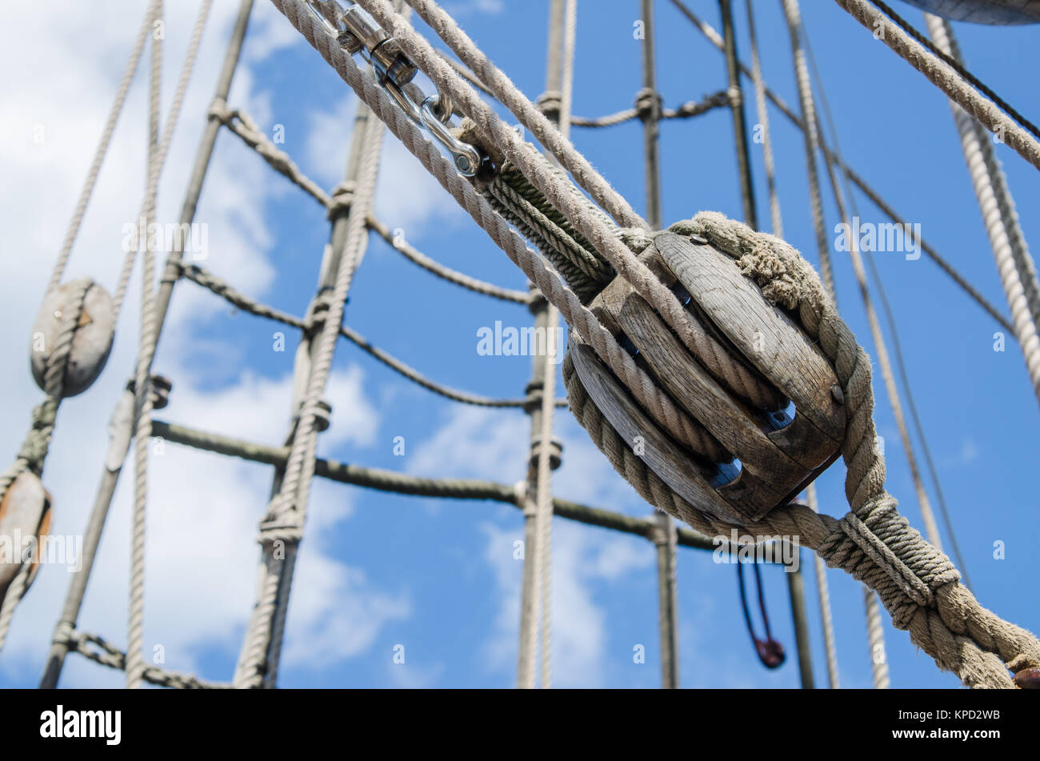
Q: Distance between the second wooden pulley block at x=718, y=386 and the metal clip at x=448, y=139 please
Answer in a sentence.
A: The second wooden pulley block at x=718, y=386 and the metal clip at x=448, y=139 sit about 1.0ft from each other.
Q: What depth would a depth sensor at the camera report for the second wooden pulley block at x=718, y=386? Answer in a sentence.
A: In camera coordinates, the second wooden pulley block at x=718, y=386 has a depth of 4.3ft.
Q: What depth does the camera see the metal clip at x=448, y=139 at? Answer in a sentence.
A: The estimated depth of the metal clip at x=448, y=139 from the camera is 4.5ft.
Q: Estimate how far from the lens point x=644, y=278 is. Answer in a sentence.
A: The distance from the camera to point x=644, y=278 is 4.3ft.
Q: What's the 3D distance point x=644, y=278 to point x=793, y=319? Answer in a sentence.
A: The direct distance between point x=644, y=278 and point x=793, y=319 works out to 0.4ft.
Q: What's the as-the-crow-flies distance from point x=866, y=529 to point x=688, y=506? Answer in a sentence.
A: The distance of point x=866, y=529 from point x=688, y=506 is about 0.5ft.
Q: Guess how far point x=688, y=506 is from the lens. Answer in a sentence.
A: In camera coordinates, point x=688, y=506 has a depth of 4.4ft.
